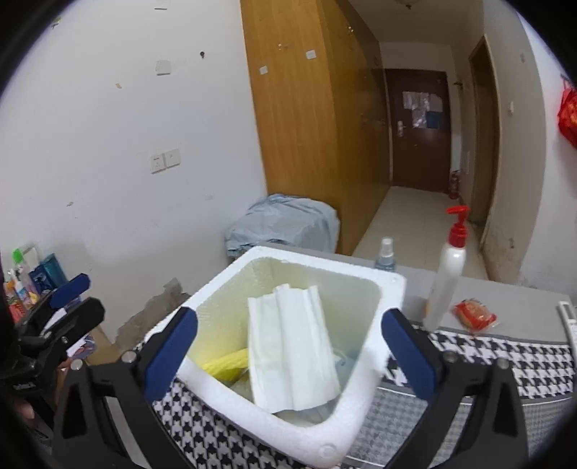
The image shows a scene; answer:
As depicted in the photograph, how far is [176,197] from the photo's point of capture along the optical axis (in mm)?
1043

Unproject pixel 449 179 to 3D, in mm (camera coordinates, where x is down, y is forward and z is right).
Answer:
(-1057, 2735, 2575)

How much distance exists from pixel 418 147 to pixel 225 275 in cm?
375.1

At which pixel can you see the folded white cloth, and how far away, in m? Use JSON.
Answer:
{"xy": [292, 346], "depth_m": 0.181}

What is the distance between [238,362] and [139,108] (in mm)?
1145

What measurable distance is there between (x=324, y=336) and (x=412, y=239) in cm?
207.2

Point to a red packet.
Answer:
(474, 314)

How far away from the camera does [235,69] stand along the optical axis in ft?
3.623

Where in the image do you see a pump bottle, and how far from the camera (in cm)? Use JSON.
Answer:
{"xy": [447, 271], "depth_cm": 23.7}

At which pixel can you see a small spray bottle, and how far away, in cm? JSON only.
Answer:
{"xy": [385, 254], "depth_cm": 31.8}

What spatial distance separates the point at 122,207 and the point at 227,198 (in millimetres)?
676

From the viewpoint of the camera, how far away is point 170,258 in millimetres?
1075

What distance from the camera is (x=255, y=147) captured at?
1.460 metres

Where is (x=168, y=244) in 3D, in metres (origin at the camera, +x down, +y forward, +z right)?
(-0.004, 1.052, -0.637)

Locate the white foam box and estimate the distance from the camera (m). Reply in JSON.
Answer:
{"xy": [355, 402], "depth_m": 0.098}

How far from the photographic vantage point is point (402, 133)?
113.70 inches

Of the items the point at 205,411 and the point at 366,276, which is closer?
the point at 366,276

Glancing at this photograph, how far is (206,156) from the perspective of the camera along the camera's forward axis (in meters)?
1.137

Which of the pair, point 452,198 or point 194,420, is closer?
point 194,420

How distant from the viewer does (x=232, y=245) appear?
1313 mm

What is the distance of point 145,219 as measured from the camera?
2.985 feet

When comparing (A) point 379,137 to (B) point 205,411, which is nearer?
(B) point 205,411
